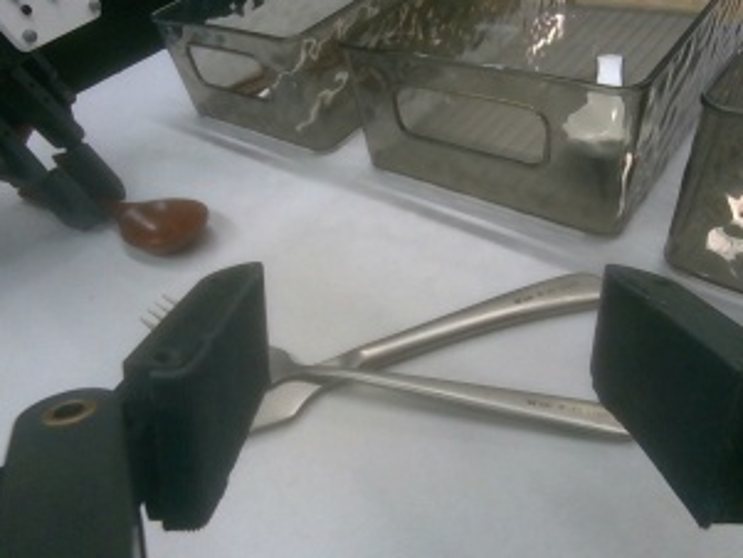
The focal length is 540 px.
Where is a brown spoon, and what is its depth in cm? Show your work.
Location: (159, 223)
Edges: (121, 230), (205, 222)
Size in the image = √((205 - 121)² + (230 - 222)²) = 84 px
Real size ≈ 4.6 cm
Distance = focal length × real size / size in the image = 540 × 4.6 / 84 = 29.6 cm
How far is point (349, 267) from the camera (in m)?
0.266
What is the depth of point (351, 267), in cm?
26.6
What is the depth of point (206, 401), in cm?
7.1
